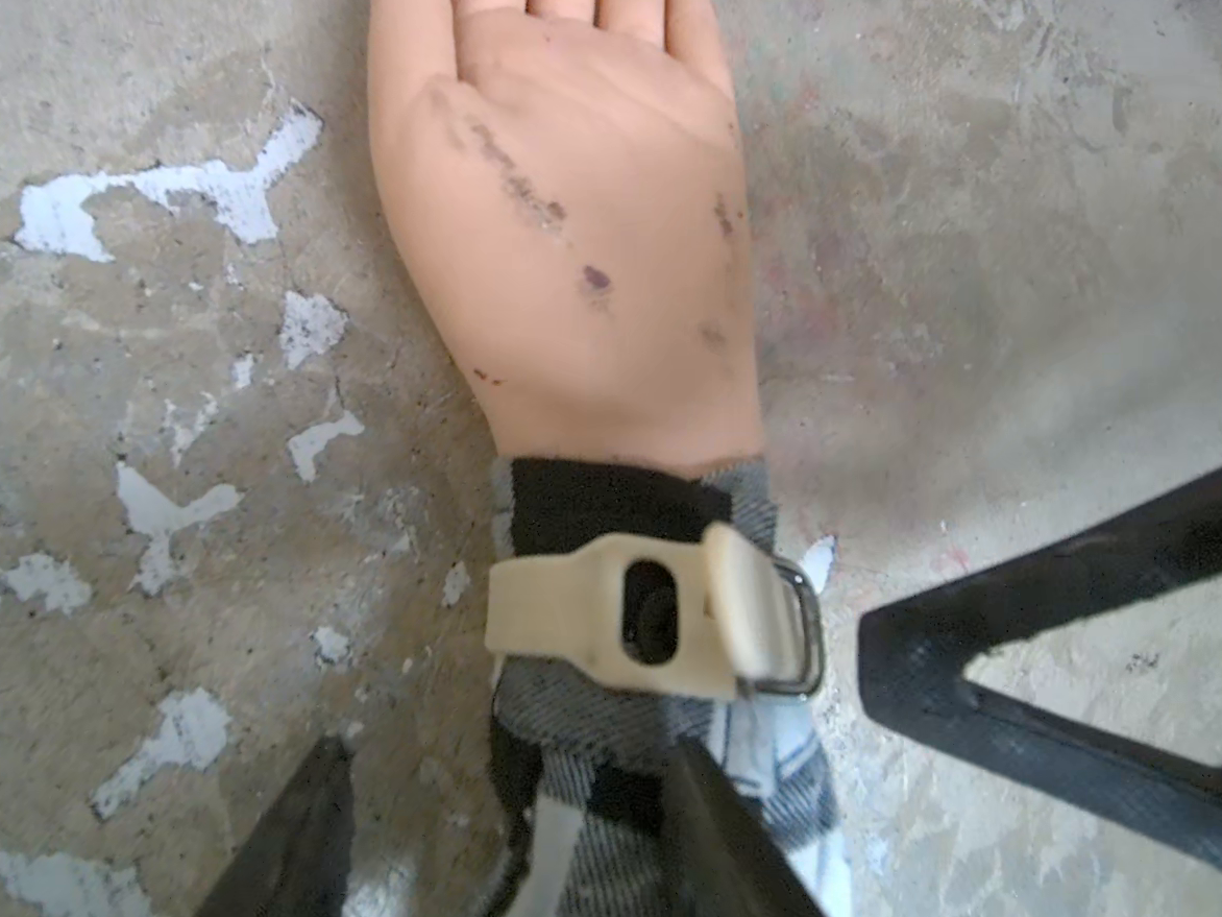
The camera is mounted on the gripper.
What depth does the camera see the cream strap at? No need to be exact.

The depth is 4 inches.

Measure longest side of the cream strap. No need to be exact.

About 2 inches, I think.

